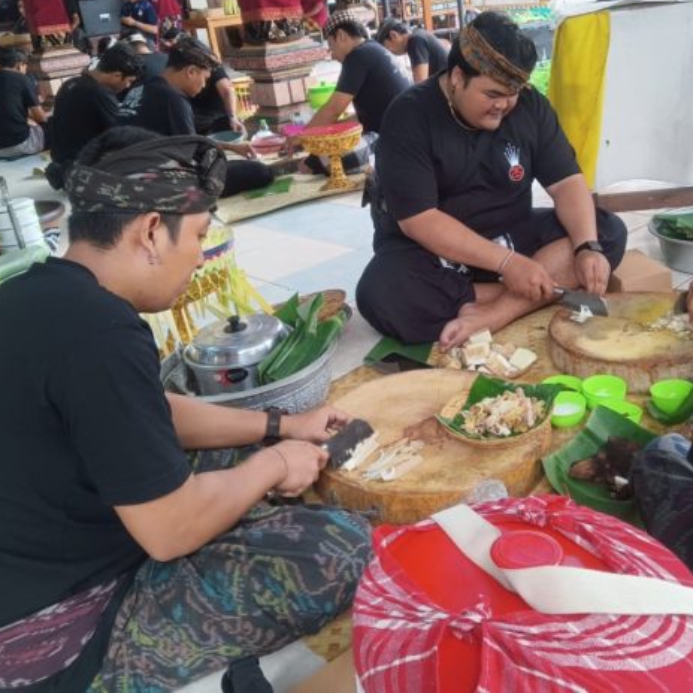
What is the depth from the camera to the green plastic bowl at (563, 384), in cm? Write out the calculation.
Edge pixels: (540, 382), (581, 382)
True span across the line of sight ≈ 12.5 cm
Span in pixels = 581 - 540 = 41 px
Focal length ≈ 730 px
Depth = focal length × true span / span in pixels = 730 × 12.5 / 41 = 222.6 cm
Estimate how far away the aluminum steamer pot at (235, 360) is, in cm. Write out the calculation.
Edge pixels: (184, 346), (277, 346)
True span across the line of sight ≈ 26.9 cm
Span in pixels = 277 - 184 = 93 px
Depth = focal length × true span / span in pixels = 730 × 26.9 / 93 = 211.2 cm
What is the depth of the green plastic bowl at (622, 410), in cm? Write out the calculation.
Edge pixels: (602, 401), (642, 421)
True span across the line of sight ≈ 12.6 cm
Span in pixels = √((642 - 602)² + (421 - 401)²) = 45 px
Depth = focal length × true span / span in pixels = 730 × 12.6 / 45 = 204.4 cm
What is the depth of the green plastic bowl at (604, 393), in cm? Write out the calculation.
Edge pixels: (582, 394), (626, 382)
True span across the line of sight ≈ 13.1 cm
Span in pixels = √((626 - 582)² + (394 - 382)²) = 46 px
Depth = focal length × true span / span in pixels = 730 × 13.1 / 46 = 207.9 cm
